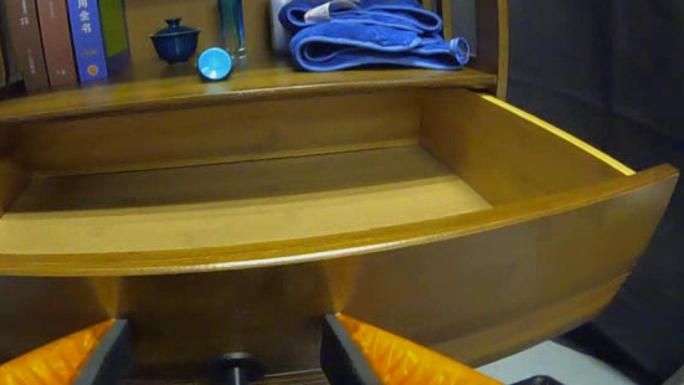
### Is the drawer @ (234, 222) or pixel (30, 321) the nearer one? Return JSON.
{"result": "pixel (30, 321)"}

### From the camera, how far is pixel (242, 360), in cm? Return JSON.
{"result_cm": 14.4}

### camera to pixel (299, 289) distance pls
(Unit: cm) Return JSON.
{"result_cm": 13.4}

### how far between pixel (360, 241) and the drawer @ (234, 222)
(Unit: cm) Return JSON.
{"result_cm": 23.8}

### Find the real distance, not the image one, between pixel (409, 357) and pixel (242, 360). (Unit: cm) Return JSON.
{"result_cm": 6.7}

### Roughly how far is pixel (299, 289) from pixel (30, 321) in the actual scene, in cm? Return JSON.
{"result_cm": 10.4}

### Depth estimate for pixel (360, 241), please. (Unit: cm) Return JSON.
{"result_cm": 13.7}

